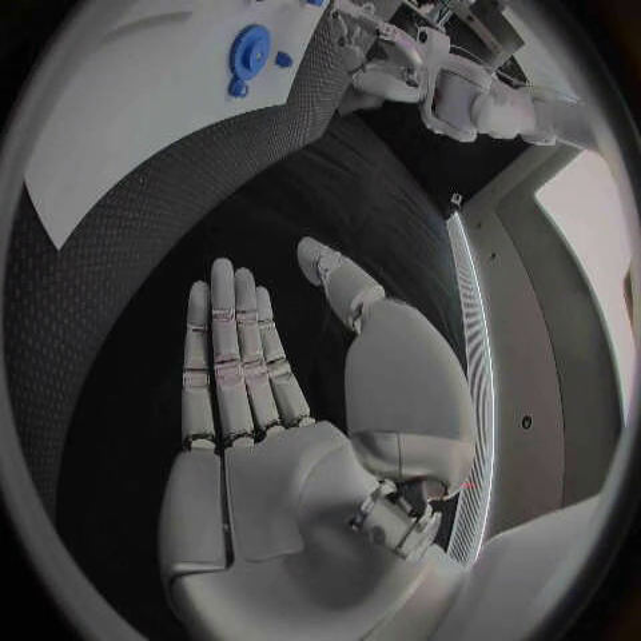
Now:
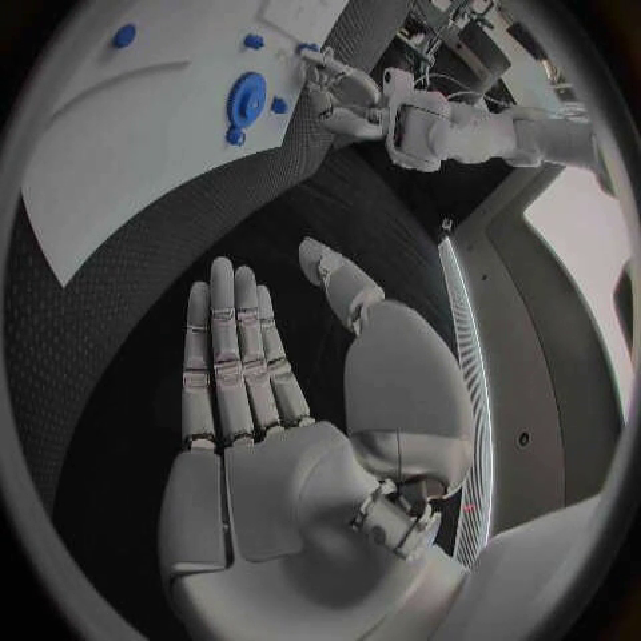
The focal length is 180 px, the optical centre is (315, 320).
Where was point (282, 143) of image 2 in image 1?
[286, 101]
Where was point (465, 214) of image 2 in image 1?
[475, 190]
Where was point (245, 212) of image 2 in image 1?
[248, 174]
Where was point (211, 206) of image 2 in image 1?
[212, 164]
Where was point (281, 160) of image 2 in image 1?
[285, 119]
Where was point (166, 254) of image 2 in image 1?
[165, 214]
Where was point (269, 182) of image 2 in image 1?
[273, 142]
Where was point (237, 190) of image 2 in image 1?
[239, 148]
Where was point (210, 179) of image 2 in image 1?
[211, 134]
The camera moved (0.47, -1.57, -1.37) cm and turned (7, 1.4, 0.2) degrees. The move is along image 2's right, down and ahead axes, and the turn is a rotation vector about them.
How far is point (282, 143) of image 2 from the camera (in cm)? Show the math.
Same point in image 1: (286, 101)
Lens distortion: too large to triangulate
Depth by eye ≈ 30.4 cm
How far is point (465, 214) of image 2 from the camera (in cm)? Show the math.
Same point in image 1: (475, 190)
Lens distortion: too large to triangulate
Depth by eye ≈ 209.1 cm
